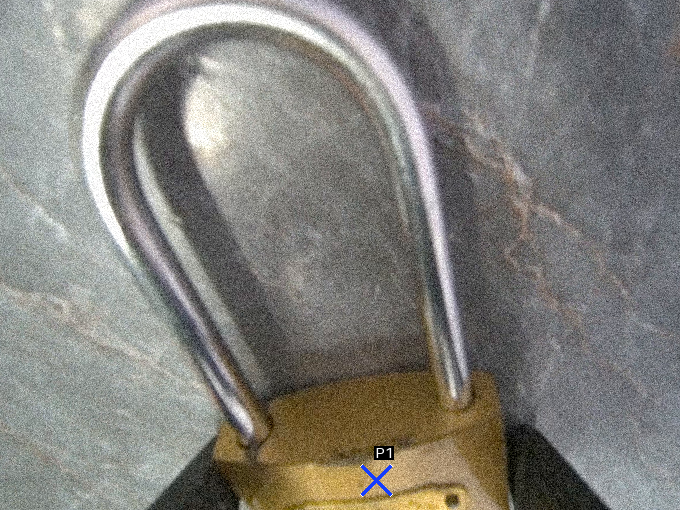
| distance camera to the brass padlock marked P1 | 73 millimetres |
